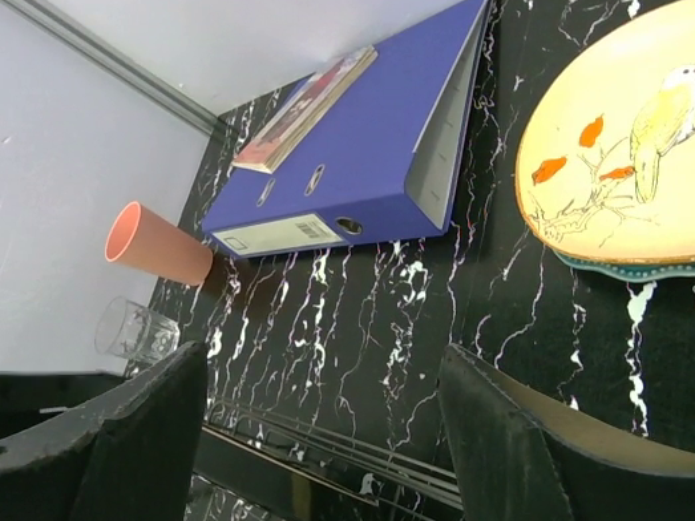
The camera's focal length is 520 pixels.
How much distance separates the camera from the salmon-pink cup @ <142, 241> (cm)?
Roughly 66.7cm.
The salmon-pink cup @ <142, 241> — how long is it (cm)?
Roughly 14.2cm.
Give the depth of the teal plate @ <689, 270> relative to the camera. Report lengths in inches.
Roughly 11.7in.
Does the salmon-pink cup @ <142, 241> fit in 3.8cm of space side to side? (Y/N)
N.
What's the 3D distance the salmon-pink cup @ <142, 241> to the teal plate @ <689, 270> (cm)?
Roughly 57.9cm.
